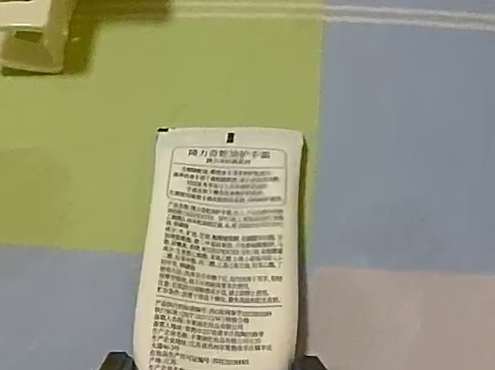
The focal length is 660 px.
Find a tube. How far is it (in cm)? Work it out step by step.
Position in the image: (218, 299)
Endpoints: (133, 335), (297, 344)
Size in the image = sqrt((297 - 133)^2 + (344 - 335)^2) = 164 px
True size: about 3.8 cm
Depth = focal length * true size / size in the image = 660 * 3.8 / 164 = 15.3 cm
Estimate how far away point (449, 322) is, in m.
0.17
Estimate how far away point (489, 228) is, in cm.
18.6
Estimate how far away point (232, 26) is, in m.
0.24
